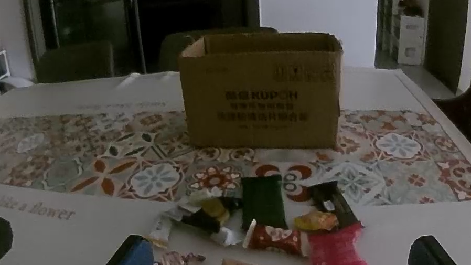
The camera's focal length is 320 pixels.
Sliding the small candy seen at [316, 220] over to the cardboard box seen at [254, 90] would move it in the image in this vertical direction: up.
the location of the dark green packet seen at [263, 206] relative to the small candy seen at [316, 220], in camera left/right, up/down, forward/back: 5.6cm left, 0.8cm up and 3.5cm forward
